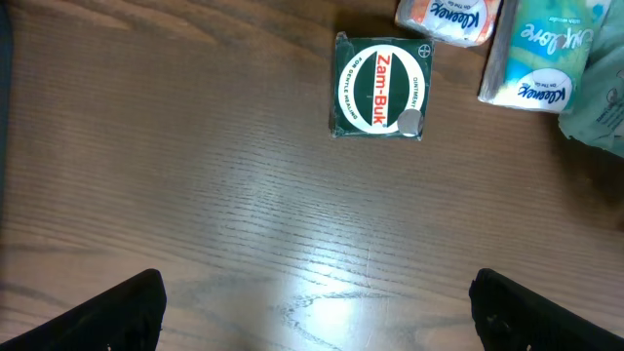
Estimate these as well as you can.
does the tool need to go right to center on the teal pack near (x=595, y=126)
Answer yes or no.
Yes.
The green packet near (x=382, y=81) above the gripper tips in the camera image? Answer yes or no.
Yes.
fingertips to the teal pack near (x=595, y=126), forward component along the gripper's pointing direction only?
12.3 cm.
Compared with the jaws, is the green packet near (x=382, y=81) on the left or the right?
Right.
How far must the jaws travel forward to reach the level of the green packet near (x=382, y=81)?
13.5 cm.
